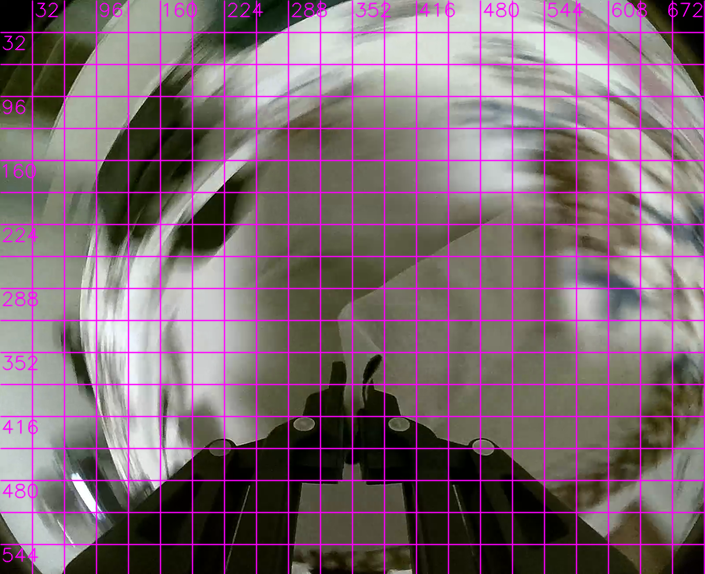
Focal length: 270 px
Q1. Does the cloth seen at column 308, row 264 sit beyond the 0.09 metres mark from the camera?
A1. yes

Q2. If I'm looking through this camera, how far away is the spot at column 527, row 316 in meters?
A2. 0.150 metres

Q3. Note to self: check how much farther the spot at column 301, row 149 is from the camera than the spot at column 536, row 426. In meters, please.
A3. 0.089 metres

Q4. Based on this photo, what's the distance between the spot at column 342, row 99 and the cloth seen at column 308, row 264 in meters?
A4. 0.169 metres

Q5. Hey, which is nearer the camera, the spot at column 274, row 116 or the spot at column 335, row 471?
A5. the spot at column 335, row 471

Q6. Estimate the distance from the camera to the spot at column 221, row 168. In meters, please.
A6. 0.271 metres

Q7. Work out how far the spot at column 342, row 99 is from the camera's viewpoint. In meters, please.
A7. 0.211 metres

